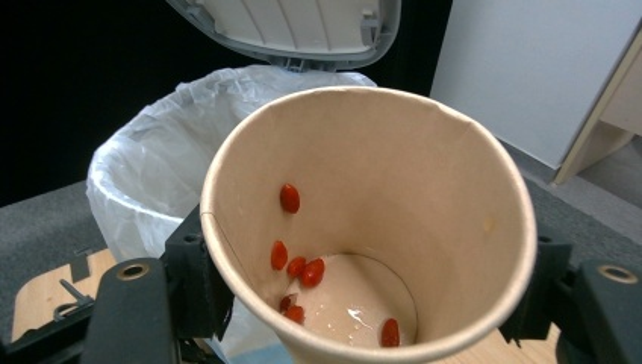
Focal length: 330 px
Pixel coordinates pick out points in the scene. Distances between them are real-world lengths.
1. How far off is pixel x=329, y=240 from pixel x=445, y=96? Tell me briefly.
70.4 inches or so.
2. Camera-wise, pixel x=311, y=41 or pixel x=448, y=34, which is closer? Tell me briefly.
Closer: pixel x=311, y=41
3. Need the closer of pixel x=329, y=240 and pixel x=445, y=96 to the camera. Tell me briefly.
Looks like pixel x=329, y=240.
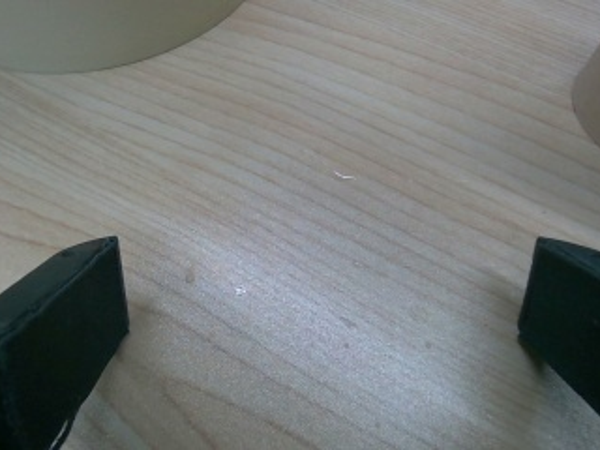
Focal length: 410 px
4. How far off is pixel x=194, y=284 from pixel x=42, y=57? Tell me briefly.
3.5 inches or so.
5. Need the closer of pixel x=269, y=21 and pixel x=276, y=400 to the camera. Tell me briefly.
Looks like pixel x=276, y=400.
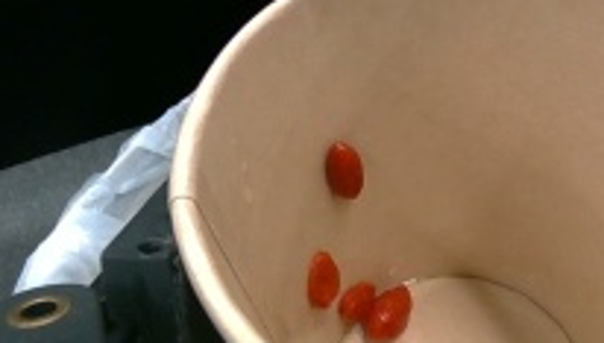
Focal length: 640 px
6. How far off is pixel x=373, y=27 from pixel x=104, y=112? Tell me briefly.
52.4 inches or so.
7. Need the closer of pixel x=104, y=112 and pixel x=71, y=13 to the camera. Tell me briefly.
Looks like pixel x=71, y=13.
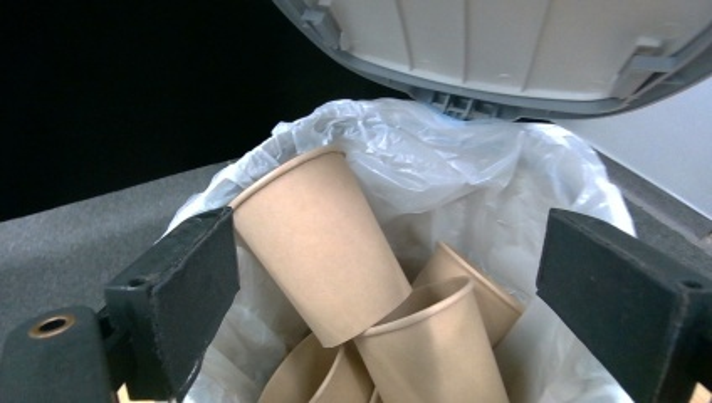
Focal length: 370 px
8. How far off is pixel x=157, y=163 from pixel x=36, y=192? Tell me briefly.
14.6 inches or so.
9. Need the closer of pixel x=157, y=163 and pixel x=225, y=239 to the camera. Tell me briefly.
Looks like pixel x=225, y=239.
